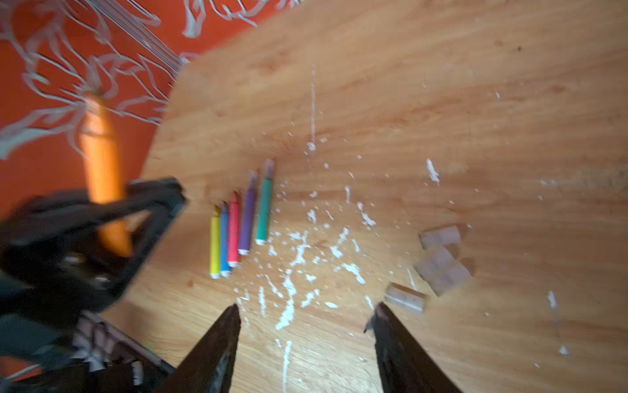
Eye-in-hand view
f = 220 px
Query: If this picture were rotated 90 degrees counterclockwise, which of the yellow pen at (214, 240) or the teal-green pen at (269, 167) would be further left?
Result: The teal-green pen
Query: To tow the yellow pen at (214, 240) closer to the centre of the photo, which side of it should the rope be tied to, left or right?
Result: Right
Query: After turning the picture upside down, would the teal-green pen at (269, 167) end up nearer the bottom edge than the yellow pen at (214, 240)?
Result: Yes
